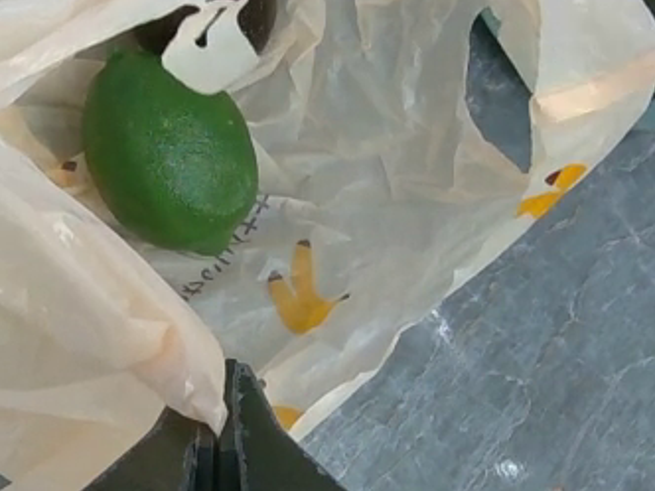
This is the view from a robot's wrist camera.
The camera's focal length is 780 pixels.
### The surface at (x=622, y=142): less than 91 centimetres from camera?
Yes

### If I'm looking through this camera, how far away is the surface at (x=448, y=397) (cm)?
40.8

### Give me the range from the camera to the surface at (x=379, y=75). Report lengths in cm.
31.7

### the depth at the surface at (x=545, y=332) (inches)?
17.4

